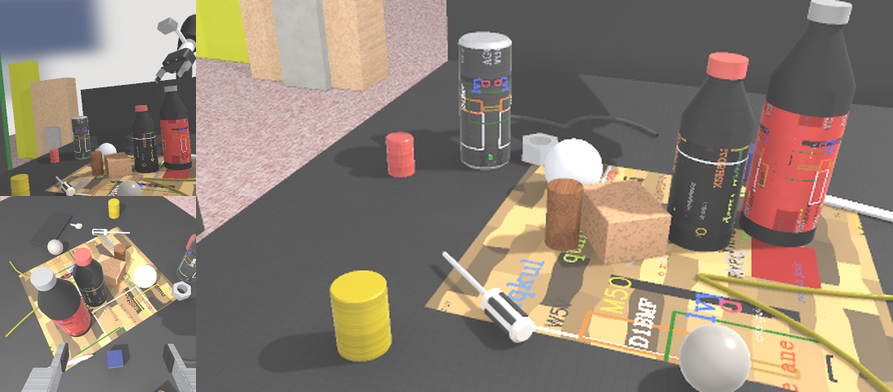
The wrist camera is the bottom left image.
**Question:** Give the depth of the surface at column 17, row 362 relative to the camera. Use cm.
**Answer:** approx. 38 centimetres

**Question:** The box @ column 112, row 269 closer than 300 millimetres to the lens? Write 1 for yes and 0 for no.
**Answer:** 0

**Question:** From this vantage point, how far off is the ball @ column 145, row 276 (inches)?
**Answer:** approx. 15 inches

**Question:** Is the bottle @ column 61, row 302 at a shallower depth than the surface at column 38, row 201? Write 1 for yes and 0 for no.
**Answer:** 1

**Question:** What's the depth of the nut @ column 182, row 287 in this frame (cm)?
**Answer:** approx. 40 centimetres

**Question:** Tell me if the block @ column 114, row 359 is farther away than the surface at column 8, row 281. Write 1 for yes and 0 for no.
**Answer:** 0

